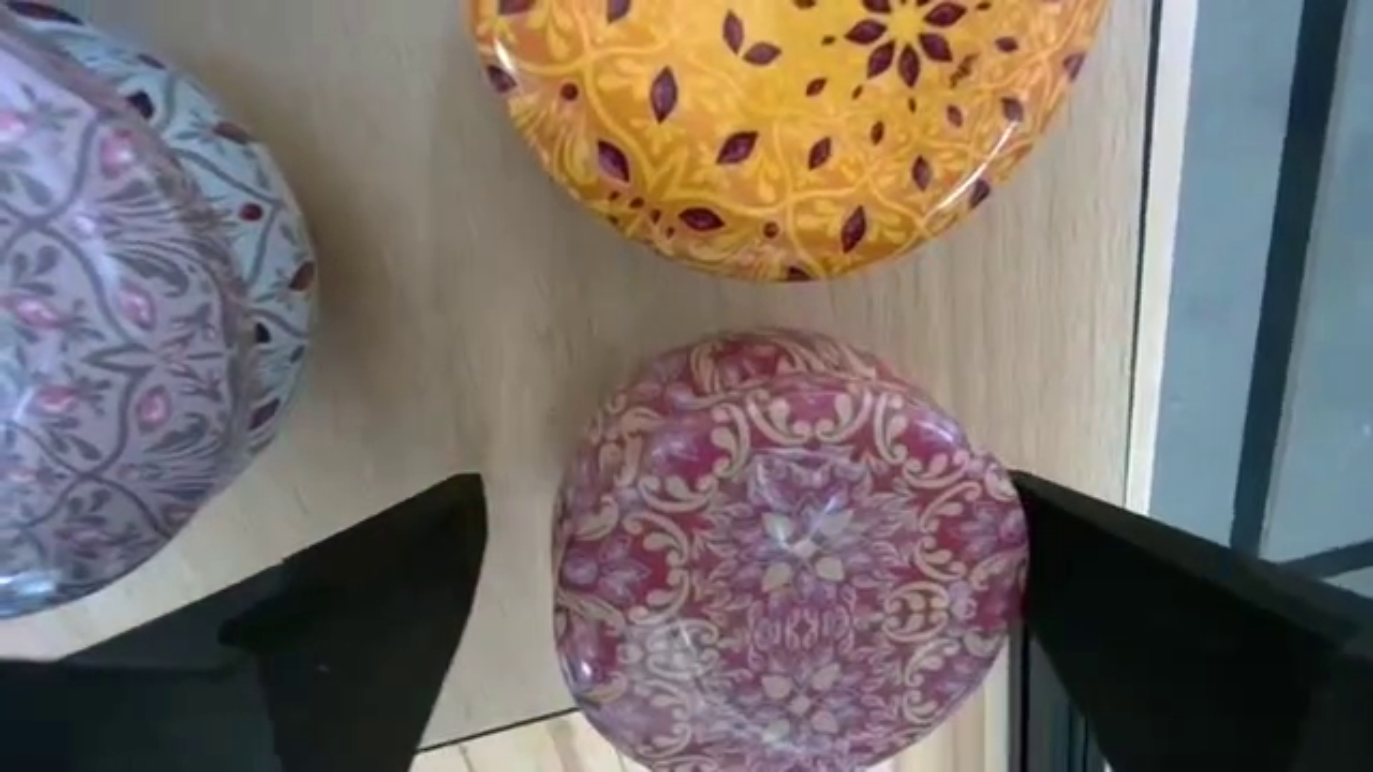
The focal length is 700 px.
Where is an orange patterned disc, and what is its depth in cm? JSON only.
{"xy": [784, 131], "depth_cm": 6.5}
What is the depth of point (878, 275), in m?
0.12
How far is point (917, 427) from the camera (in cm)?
8.0
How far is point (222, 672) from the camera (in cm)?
5.3
